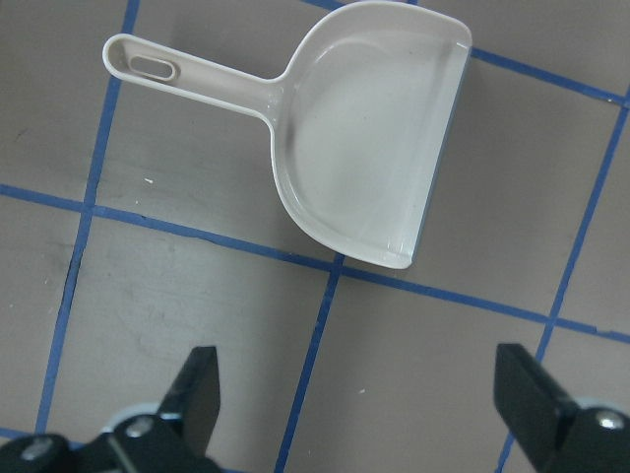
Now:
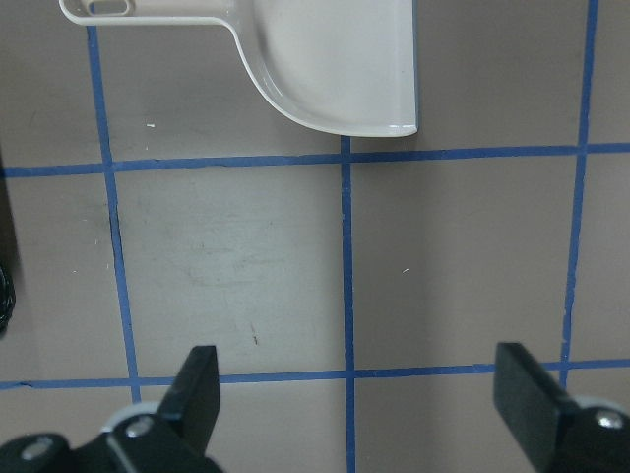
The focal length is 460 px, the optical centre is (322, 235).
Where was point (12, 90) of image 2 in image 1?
[8, 99]
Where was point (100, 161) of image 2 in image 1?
[81, 200]
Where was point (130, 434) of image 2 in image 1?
on the gripper
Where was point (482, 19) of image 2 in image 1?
[497, 179]
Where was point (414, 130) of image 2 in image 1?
[409, 264]
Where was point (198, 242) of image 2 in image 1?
[159, 311]
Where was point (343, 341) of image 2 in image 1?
[278, 448]
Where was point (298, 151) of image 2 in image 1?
[292, 249]
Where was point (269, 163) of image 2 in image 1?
[259, 252]
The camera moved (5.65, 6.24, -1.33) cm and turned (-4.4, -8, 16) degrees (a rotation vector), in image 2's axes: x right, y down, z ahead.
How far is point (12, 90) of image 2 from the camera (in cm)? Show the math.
Same point in image 1: (8, 99)
Lens distortion: small
Without the rotation = (8, 99) rotated by (4.4, 8, -16) degrees = (62, 152)
Shift in y = 152 - 90 = 62 px
Pixels from centre = 152 - 235 = -83 px
Depth = (focal length * move down - pixels from centre * move ahead) / shift = (460 * 6.24 - (-83) * (-1.33)) / 62 = (2870.4 - 110.39) / 62 = 2760.01 / 62 = 44.5 cm
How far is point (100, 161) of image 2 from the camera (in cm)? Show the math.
Same point in image 1: (81, 200)
Lens distortion: small
Without the rotation = (81, 200) rotated by (4.4, 8, -16) degrees = (151, 223)
Shift in y = 223 - 161 = 62 px
Pixels from centre = 223 - 235 = -12 px
Depth = (focal length * move down - pixels from centre * move ahead) / shift = (460 * 6.24 - (-12) * (-1.33)) / 62 = (2870.4 - 15.96) / 62 = 2854.44 / 62 = 46.0 cm
